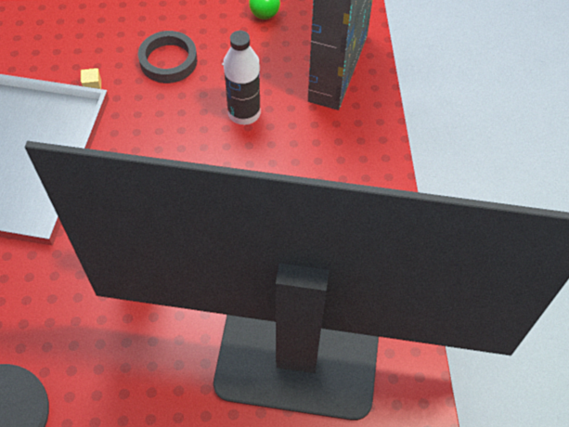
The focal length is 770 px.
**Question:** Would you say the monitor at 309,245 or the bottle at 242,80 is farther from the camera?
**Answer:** bottle

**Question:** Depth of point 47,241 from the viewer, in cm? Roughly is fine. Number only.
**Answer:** 116

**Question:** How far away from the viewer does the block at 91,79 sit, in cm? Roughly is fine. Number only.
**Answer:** 130

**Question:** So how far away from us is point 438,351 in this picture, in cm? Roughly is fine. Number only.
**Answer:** 109

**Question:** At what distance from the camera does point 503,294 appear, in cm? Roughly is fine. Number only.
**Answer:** 83

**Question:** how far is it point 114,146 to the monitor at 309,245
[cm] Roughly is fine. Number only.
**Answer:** 57

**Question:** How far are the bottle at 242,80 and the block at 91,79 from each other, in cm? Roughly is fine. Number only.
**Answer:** 28

